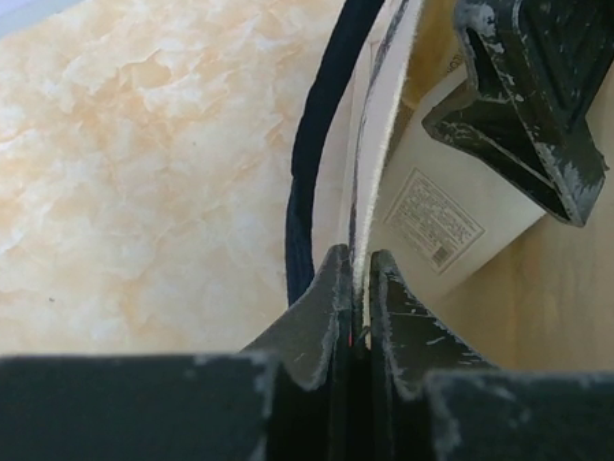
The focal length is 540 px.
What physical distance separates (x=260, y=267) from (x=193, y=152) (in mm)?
96

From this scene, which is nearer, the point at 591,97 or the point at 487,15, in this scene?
the point at 487,15

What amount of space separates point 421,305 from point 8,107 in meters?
0.382

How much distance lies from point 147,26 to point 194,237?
0.171 metres

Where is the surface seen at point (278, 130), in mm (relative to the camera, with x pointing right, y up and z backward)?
(-21, 74, -397)

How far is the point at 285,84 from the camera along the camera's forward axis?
40.7 centimetres

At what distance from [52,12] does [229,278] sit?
0.243 meters

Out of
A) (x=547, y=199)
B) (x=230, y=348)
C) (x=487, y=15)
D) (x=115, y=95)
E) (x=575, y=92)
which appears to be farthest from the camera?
(x=115, y=95)

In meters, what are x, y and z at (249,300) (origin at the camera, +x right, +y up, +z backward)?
(-0.037, -0.046, -0.366)

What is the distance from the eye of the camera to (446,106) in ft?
0.602

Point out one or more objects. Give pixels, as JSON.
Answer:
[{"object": "navy handle", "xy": [309, 147]}]

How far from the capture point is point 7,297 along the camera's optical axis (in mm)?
358

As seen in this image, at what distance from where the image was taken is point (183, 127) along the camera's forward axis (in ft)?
1.289

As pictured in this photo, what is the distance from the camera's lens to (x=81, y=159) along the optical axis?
38.2 cm

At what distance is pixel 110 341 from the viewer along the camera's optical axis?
1.164 feet

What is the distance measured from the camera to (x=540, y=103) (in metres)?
0.120

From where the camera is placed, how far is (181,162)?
386 mm

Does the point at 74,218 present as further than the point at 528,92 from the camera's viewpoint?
Yes
